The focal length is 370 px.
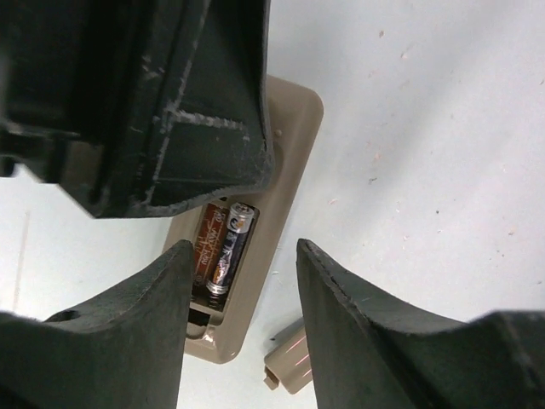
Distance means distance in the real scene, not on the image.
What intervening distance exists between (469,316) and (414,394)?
0.156 meters

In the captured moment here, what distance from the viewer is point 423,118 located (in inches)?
6.95

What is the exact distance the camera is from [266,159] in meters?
0.138

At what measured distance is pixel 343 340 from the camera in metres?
0.079

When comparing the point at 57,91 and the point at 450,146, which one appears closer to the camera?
the point at 57,91

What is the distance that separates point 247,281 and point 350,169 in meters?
0.072

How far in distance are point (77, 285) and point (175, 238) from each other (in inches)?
2.60

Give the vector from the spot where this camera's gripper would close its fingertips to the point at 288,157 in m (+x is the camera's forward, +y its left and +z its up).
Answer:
(0.008, -0.018, 0.038)

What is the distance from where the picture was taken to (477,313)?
0.616 feet

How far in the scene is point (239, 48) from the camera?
101 millimetres

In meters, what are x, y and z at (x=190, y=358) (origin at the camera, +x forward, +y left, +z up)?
(0.187, 0.043, -0.080)

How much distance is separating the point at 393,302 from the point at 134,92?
7.1 centimetres

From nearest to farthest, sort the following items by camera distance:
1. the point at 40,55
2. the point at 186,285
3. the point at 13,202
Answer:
the point at 40,55 < the point at 186,285 < the point at 13,202

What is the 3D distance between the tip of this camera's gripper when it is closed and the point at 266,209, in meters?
0.020

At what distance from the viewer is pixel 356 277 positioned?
0.341 feet

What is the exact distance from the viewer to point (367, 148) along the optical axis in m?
0.177

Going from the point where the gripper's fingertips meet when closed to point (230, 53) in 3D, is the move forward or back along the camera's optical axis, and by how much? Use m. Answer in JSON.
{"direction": "back", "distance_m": 0.050}

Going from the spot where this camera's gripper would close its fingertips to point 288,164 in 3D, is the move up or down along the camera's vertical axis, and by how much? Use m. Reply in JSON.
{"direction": "up", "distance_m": 0.035}

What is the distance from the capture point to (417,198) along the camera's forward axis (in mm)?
181

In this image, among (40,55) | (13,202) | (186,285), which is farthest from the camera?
(13,202)

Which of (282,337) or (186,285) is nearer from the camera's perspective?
(186,285)

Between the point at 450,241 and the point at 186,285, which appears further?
the point at 450,241

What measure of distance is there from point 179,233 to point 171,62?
4.11 inches

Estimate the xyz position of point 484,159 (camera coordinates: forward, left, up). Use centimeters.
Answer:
(17.9, -9.9, 2.1)

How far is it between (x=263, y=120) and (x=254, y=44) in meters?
0.028

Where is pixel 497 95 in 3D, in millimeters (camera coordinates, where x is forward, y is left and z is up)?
(176, -104, 51)

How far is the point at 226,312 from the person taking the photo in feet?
0.534
